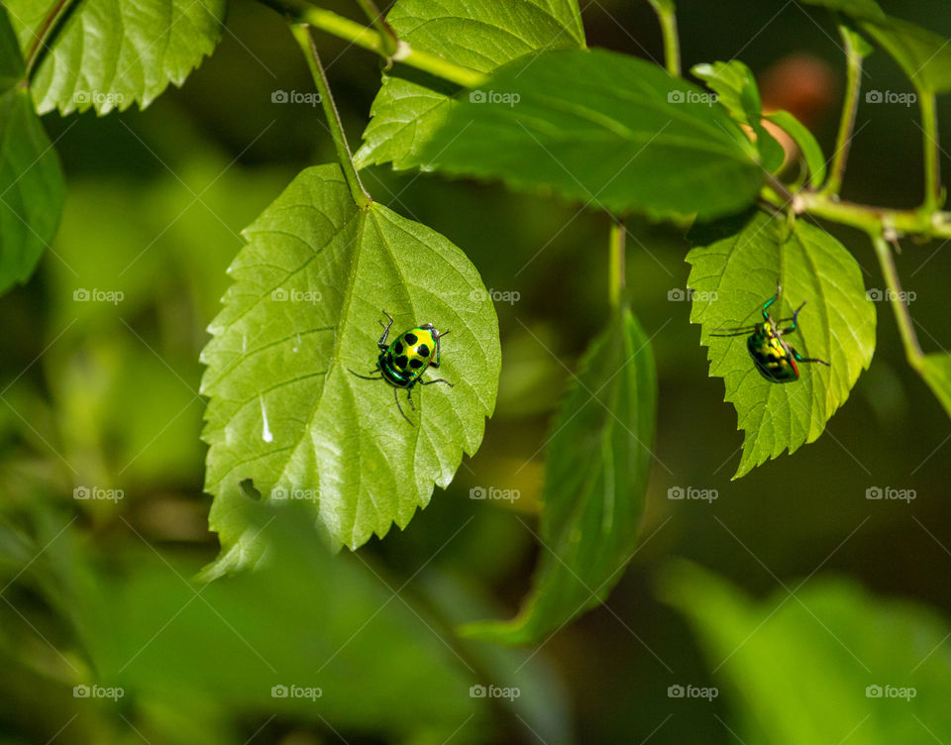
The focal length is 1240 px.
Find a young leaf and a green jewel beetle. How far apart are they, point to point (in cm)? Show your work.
Young leaf: pixel (315, 356), depth ≈ 19.9 cm
Green jewel beetle: pixel (774, 345), depth ≈ 20.3 cm
Gap in the image plane ≈ 7.5 cm
Depth gap = 20.3 − 19.9 = 0.4 cm
Total distance = √(gap in the image plane² + depth gap²) = √(7.5² + 0.4²) = 7.5 cm
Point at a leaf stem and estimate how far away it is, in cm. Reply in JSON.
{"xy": [331, 115], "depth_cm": 19.7}
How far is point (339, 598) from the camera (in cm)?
13.1
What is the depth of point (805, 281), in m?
0.210
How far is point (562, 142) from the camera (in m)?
0.169
